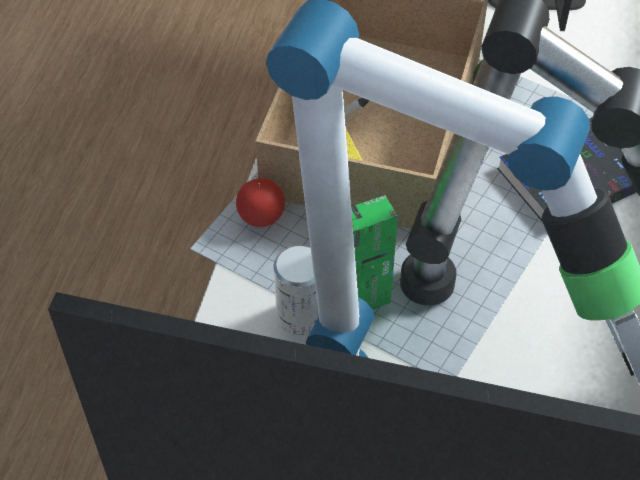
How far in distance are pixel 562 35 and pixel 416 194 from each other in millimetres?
503

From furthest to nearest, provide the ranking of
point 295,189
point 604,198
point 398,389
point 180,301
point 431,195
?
point 180,301
point 295,189
point 431,195
point 604,198
point 398,389

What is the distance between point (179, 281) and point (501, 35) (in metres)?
1.627

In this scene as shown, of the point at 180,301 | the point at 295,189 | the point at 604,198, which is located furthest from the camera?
the point at 180,301

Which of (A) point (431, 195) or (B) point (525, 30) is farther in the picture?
(A) point (431, 195)

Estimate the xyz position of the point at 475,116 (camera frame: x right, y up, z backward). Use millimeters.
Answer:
(147, 116, -1056)

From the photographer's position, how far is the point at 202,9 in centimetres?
323.9

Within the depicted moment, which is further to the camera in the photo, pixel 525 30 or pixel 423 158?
pixel 423 158

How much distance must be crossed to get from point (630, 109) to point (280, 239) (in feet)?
2.049

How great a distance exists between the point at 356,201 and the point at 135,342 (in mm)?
633

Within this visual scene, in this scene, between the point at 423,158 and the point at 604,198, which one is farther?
the point at 423,158

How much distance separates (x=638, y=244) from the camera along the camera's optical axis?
161.7 cm

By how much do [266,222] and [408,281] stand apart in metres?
0.225

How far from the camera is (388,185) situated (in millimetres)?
1571

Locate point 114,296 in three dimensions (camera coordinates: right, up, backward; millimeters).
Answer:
(-482, -133, -2628)

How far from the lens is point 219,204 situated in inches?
110.10

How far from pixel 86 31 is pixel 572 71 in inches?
89.29

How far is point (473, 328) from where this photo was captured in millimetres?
1528

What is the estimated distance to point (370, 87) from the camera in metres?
1.030

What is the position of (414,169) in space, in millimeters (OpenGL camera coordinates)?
(143, 107, -1699)

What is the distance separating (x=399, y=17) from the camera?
5.981ft

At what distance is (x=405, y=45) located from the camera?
6.118 ft

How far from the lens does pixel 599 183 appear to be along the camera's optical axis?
1.650 meters
